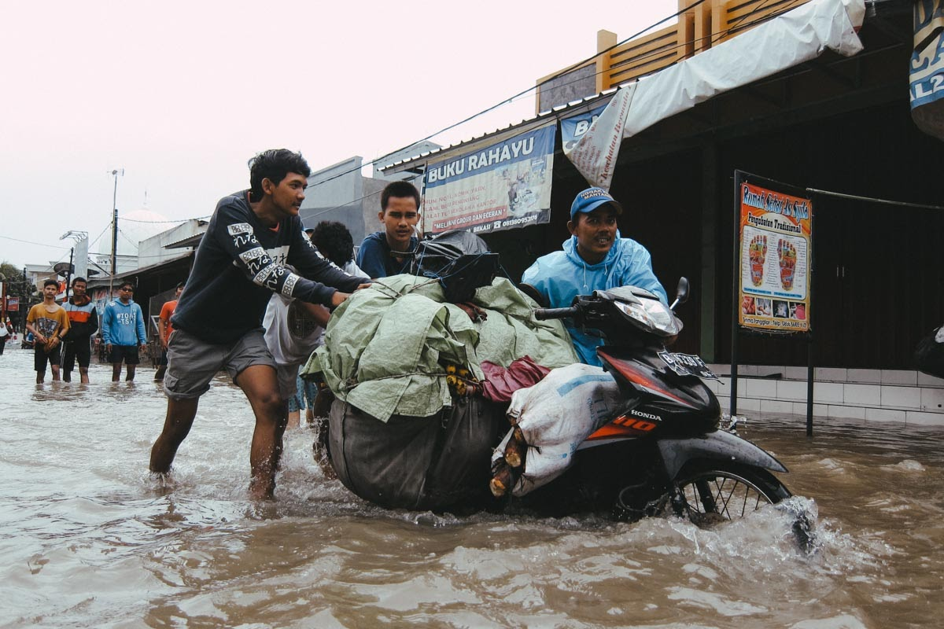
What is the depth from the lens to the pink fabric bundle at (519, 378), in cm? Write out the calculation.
Edges: (482, 380), (549, 372)
Actual size parallel to the image plane: about 28.4 cm
Size in pixels = sqrt((549 - 482)^2 + (380 - 372)^2) = 67 px
Focal length: about 710 px
Depth = focal length * actual size / size in pixels = 710 * 28.4 / 67 = 301.0 cm
